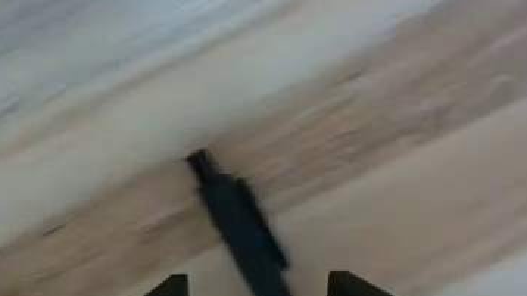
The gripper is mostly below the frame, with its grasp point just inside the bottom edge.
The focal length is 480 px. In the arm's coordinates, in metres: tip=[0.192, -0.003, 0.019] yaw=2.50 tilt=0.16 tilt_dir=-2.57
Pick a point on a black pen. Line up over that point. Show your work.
Black pen: at (243, 236)
Going straight down, the gripper lands at: (242, 256)
Offset right in the image ≈ 0.001 m
Offset up in the image ≈ 0.006 m
Image right, in the arm's axes = (cos(yaw), sin(yaw)) = (cos(2.50), sin(2.50)) = (-0.801, 0.598)
Image up, in the arm's axes = (-sin(yaw), cos(yaw)) = (-0.598, -0.801)
Move = offset right · image right + offset up · image up = 0.001 · (-0.801, 0.598) + 0.006 · (-0.598, -0.801) = (-0.004, -0.004) m
Target = tip + move = (0.192, -0.003) + (-0.004, -0.004) = (0.188, -0.007) m
Length of the move = √((-0.004)² + (-0.004)²) = 0.006 m
Lined up to begin with (within 0.02 m)? 0.006 < 0.02, so yes
